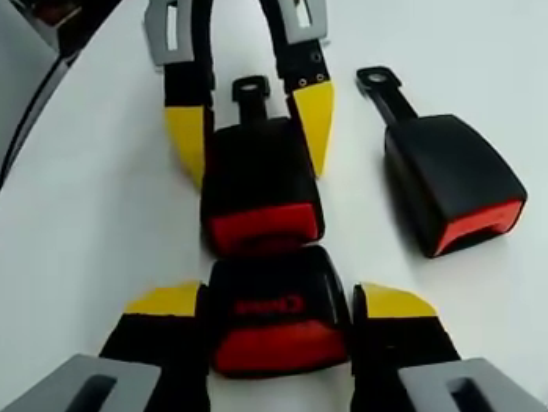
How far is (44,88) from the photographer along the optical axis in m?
0.310

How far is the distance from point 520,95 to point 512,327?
0.608 feet

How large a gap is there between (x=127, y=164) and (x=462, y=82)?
0.828ft

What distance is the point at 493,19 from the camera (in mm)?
286

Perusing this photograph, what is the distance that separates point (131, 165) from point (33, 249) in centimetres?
8.7

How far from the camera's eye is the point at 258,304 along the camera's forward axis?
10.9cm

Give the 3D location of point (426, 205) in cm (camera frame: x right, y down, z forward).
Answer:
(6.3, 0.2, 12.9)

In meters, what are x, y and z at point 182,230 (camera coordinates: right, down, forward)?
(-0.047, 0.013, 0.168)

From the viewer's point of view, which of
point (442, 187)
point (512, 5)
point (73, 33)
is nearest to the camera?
point (442, 187)

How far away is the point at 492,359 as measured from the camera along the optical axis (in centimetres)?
10.5

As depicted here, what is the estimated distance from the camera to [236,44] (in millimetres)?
299

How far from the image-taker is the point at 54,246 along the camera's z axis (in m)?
0.169

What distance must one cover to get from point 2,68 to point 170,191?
0.282 metres

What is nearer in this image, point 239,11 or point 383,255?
point 383,255

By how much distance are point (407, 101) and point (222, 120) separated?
0.126 meters

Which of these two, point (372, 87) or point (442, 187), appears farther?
point (372, 87)

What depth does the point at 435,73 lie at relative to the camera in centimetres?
22.7

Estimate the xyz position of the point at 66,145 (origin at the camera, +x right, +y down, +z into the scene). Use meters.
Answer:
(-0.168, -0.042, 0.230)

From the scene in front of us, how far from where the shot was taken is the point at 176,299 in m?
0.099

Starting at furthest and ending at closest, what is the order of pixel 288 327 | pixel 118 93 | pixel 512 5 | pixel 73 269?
pixel 512 5, pixel 118 93, pixel 73 269, pixel 288 327

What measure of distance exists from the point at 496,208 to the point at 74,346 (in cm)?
19.8

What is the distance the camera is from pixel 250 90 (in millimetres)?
234

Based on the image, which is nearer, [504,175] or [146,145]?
[504,175]
